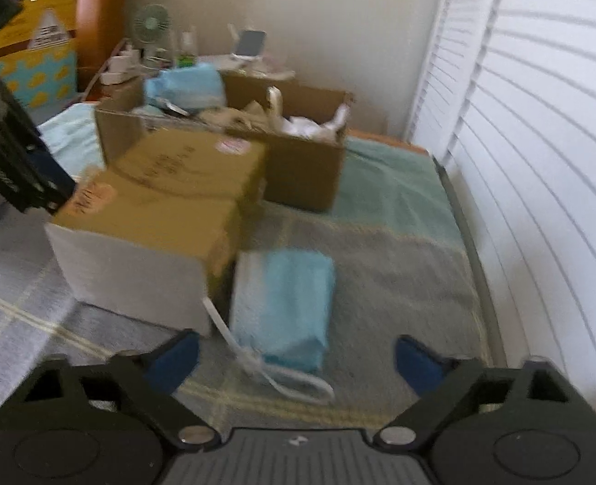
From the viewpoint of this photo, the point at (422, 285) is 22.0 cm away.
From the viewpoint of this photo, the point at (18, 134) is 19.2 cm away.
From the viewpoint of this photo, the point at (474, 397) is 6.9 cm away.
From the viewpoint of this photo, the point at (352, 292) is 20.8 cm away.
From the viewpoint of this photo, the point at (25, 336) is 15.3 cm away.
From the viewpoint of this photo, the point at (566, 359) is 13.5 cm away.
